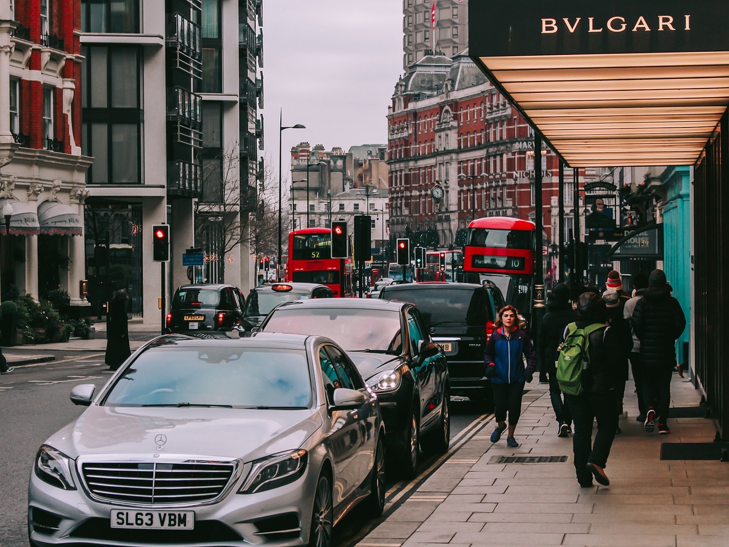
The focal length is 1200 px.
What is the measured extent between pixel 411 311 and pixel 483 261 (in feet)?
103

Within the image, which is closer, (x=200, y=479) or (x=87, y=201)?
(x=200, y=479)

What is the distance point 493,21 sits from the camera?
9407 mm

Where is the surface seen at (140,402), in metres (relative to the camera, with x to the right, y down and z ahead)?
(-1.54, 0.89, 8.24)

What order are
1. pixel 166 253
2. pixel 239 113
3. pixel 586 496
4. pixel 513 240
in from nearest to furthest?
pixel 586 496
pixel 166 253
pixel 513 240
pixel 239 113

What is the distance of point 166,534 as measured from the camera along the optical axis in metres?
6.93

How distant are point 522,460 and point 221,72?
206ft

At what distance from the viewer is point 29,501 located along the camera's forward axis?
287 inches

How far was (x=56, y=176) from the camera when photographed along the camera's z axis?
41.2 metres

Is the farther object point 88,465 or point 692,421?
point 692,421

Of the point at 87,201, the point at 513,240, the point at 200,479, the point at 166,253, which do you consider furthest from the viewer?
the point at 87,201

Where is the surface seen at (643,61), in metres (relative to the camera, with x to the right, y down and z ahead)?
(2.29, -1.74, 9.85)

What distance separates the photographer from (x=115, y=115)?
53.4 meters

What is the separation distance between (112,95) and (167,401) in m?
47.0

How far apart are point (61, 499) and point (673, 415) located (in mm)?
11095

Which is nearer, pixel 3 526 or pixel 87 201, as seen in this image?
pixel 3 526

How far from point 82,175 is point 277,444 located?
37.6 m

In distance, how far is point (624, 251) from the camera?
1073 inches

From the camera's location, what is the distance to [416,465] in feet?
39.2

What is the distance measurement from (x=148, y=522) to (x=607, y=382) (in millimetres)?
5093

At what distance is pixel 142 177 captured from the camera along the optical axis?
53805 millimetres

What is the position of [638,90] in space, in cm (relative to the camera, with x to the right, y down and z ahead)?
(258, -173, 1131)

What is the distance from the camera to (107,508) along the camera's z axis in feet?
22.8
